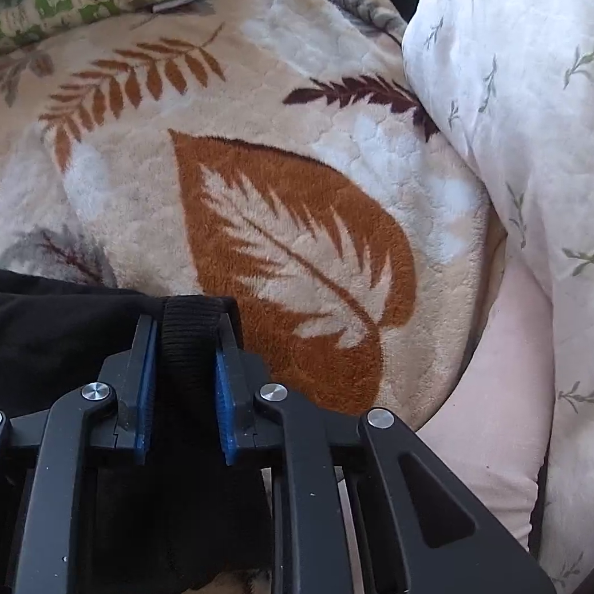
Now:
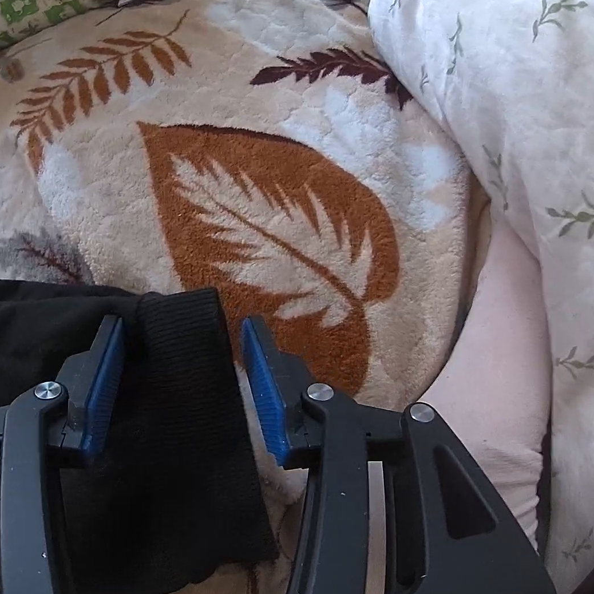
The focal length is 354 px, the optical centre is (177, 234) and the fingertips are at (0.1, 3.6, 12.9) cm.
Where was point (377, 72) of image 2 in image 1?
[406, 103]
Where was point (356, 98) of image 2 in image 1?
[385, 127]
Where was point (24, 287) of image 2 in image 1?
[43, 283]
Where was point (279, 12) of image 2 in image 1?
[314, 34]
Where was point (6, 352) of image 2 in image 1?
[18, 344]
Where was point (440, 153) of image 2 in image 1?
[462, 187]
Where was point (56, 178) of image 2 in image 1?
[84, 177]
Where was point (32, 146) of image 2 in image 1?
[60, 142]
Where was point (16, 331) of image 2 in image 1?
[30, 324]
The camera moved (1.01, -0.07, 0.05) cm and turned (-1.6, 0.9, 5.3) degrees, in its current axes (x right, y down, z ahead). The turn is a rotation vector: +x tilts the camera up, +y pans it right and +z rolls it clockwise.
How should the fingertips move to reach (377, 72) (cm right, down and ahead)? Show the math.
In image 1: (406, 103)
Lens distortion: too large to triangulate
Depth by eye ≈ 18.4 cm
Right of the camera ≈ 12.9 cm
Down from the camera ≈ -10.4 cm
Offset = (right, down, depth) − fingertips = (12.9, -10.4, 18.4) − (0.1, 3.6, 12.9) = (12.8, -14.0, 5.5) cm
Between the fingers? no
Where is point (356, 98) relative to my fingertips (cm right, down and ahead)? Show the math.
In image 1: (385, 127)
Lens distortion: too large to triangulate
Depth by eye ≈ 18.2 cm
Right of the camera ≈ 10.8 cm
Down from the camera ≈ -8.2 cm
Offset = (right, down, depth) − fingertips = (10.8, -8.2, 18.2) − (0.1, 3.6, 12.9) = (10.7, -11.8, 5.3) cm
Between the fingers? no
